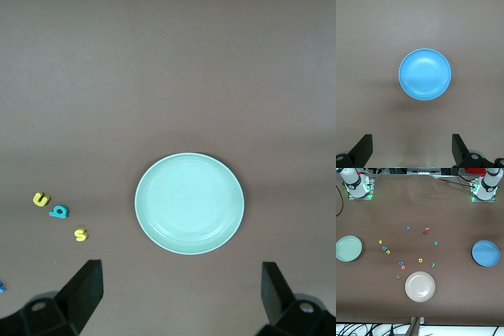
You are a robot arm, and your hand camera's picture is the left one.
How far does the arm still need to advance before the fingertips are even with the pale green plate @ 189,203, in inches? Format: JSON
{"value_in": 13.8}

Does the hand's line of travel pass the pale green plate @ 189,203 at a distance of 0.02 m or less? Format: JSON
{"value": false}

